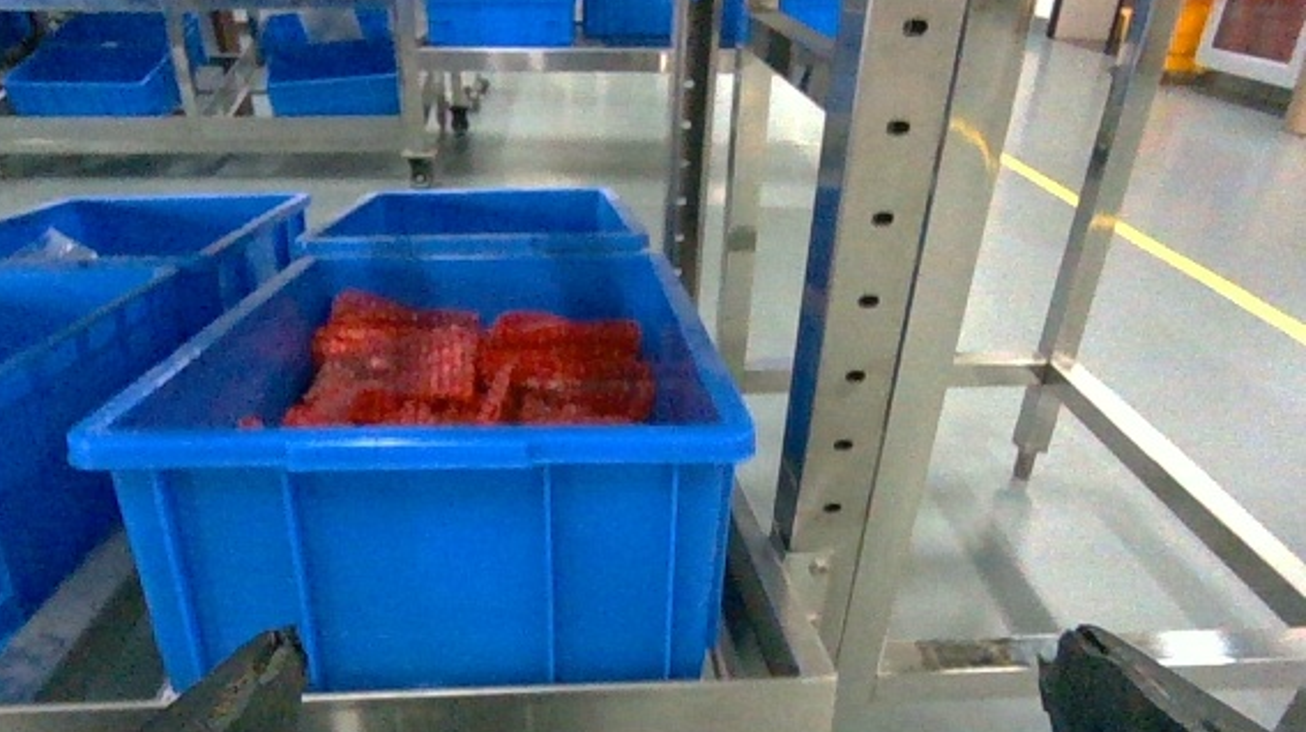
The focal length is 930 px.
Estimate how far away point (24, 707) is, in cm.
49.5
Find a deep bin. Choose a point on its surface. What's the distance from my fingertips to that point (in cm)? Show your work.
Where the fingertips would meet: at (666, 655), depth ≈ 10.1 cm
Deep bin: at (438, 553), depth ≈ 49.0 cm
Ahead = object depth − fingertip depth = 49.0 − 10.1 = 38.9 cm
Right of the fingertips ≈ -8.6 cm
Down from the fingertips ≈ 3.4 cm
Distance = √(ahead² + right² + down²) = √(38.9² + (-8.6)² + 3.4²) = 40.0 cm
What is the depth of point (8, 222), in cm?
113.4
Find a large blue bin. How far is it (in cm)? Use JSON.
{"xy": [229, 242], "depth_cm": 96.5}
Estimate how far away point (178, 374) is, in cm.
55.8
